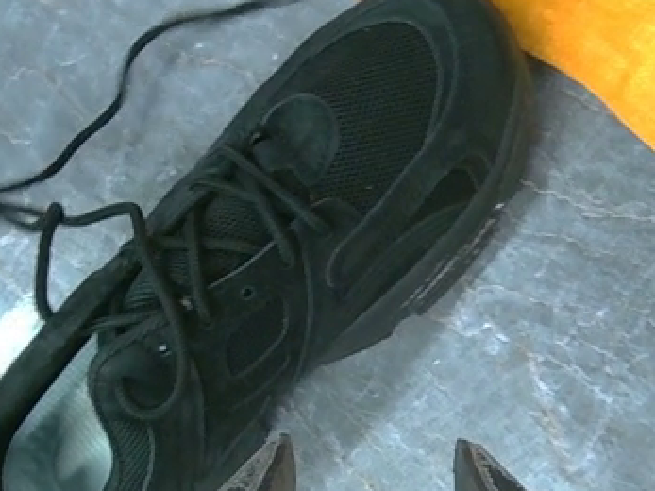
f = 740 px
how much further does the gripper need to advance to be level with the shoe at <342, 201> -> Roughly 10.7 cm ahead of the tips.
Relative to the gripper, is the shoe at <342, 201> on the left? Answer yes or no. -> yes
